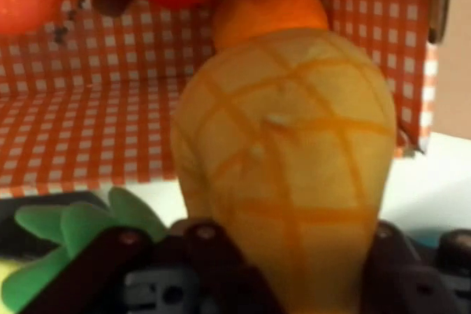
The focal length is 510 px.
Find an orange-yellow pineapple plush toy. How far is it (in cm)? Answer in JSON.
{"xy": [289, 150], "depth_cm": 11.9}
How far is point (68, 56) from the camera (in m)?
0.287
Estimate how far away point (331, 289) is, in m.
0.120
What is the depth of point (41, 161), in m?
0.219
